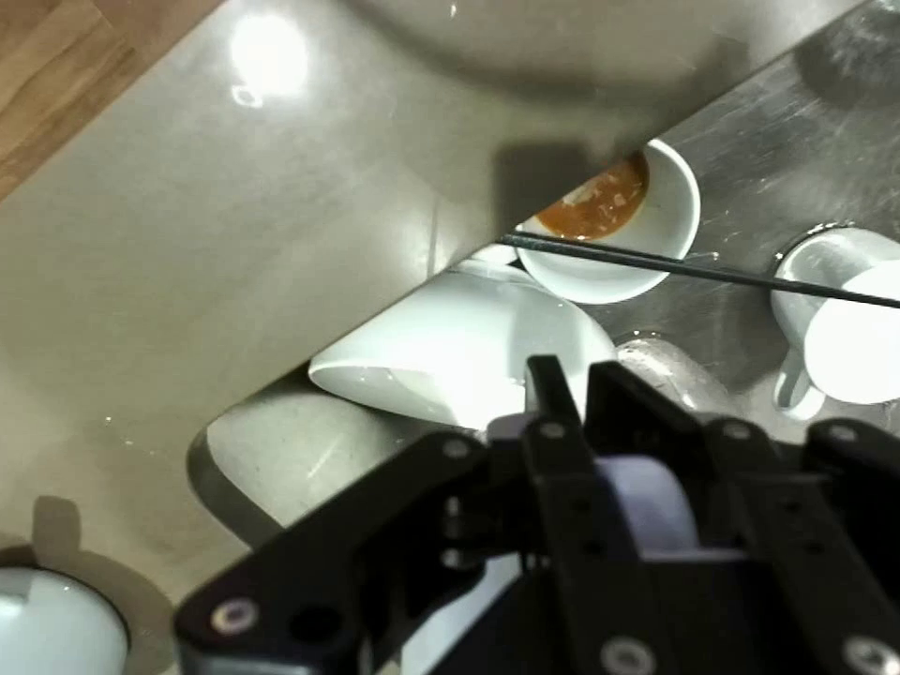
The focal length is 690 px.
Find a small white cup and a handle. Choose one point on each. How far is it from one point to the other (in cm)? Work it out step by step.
Small white cup: pixel (872, 352), depth ≈ 37.5 cm
Handle: pixel (797, 395), depth ≈ 39.7 cm
Difference across the image ≈ 3.9 cm
Depth difference = 39.7 − 37.5 = 2.2 cm
Straight-line distance = √(difference across the image² + depth difference²) = √(3.9² + 2.2²) = 4.5 cm
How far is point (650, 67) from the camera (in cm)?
18.1
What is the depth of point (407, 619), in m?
0.108
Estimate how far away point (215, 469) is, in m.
0.280
